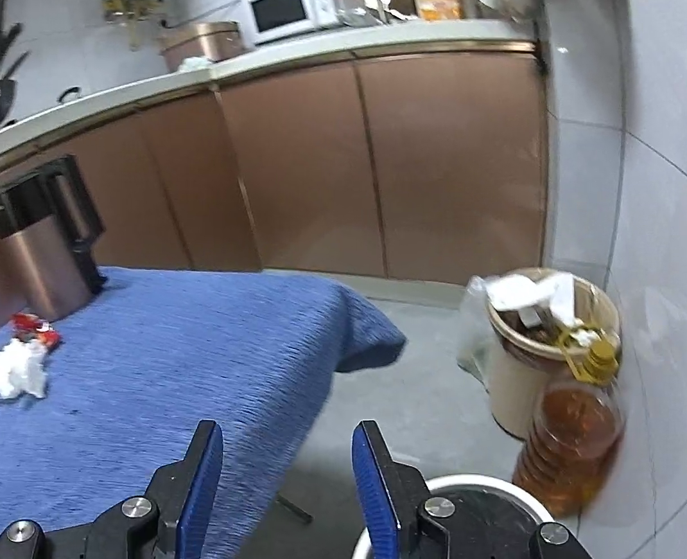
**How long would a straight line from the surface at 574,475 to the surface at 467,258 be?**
65.9 centimeters

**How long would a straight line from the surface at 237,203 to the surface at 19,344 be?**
87.9 centimeters

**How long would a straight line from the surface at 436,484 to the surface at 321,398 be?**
18.4 centimeters

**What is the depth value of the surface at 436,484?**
41.8 centimeters

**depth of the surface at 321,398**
38.9 centimeters

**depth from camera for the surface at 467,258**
105.5 centimeters

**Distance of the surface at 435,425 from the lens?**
81.4 centimeters

